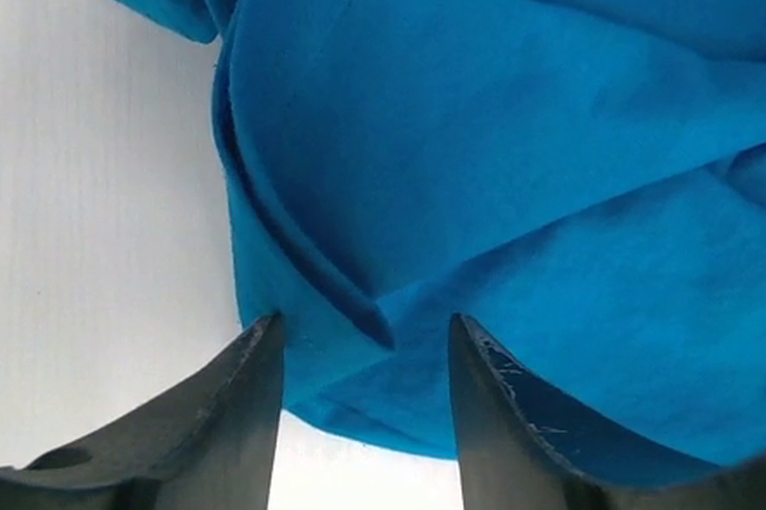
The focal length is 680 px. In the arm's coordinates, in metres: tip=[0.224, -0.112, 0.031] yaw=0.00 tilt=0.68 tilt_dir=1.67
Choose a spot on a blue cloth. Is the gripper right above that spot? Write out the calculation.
Blue cloth: pixel (580, 90)
Going straight down, the gripper lands at: (364, 336)
Error right in the picture ≈ 0.044 m
Error up in the picture ≈ 0.052 m
Picture right, in the arm's axes = (cos(yaw), sin(yaw)) = (cos(0.00), sin(0.00)) = (1.000, 0.000)
Picture up, in the arm's axes = (-sin(yaw), cos(yaw)) = (0.000, 1.000)
Move = error right × picture right + error up × picture up = 0.044 × (1.000, 0.000) + 0.052 × (0.000, 1.000) = (0.044, 0.052) m
New position = tip + move = (0.224, -0.112) + (0.044, 0.052) = (0.268, -0.060) m
Length of the move = √(0.044² + 0.052²) = 0.068 m
Lined up (within 0.02 m)? 0.068 ≥ 0.02, so no
